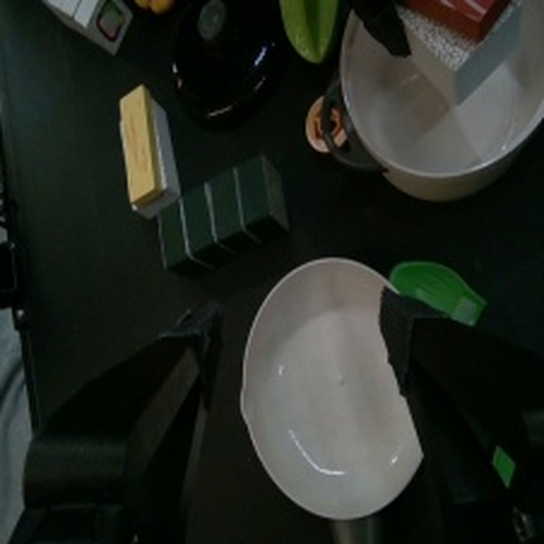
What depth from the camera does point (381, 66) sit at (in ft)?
0.841

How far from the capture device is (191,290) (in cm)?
31.5

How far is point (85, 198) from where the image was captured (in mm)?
381

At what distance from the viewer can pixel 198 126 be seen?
339 millimetres

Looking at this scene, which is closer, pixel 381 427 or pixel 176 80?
pixel 381 427

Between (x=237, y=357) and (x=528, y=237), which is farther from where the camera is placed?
(x=237, y=357)

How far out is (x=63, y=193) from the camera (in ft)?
1.296

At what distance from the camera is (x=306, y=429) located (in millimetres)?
256

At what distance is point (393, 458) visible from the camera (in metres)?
0.230

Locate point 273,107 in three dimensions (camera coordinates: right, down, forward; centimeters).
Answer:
(0.1, -10.3, 31.3)

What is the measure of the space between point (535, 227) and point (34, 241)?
44.7 cm

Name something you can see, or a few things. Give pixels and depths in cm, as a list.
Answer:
- black lid [227, 71]: 31.5 cm
- dark green block [227, 215]: 26.9 cm
- yellow block [145, 152]: 31.4 cm
- white bowl [335, 422]: 25.0 cm
- pot [468, 143]: 24.5 cm

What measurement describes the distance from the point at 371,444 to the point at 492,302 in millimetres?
100

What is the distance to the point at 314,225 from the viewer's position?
28.2 centimetres

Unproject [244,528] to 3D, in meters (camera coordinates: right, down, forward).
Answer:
(-0.019, 0.136, 0.267)

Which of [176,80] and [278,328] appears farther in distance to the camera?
[176,80]

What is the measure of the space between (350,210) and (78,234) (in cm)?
26.9

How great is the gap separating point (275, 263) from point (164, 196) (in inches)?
4.20
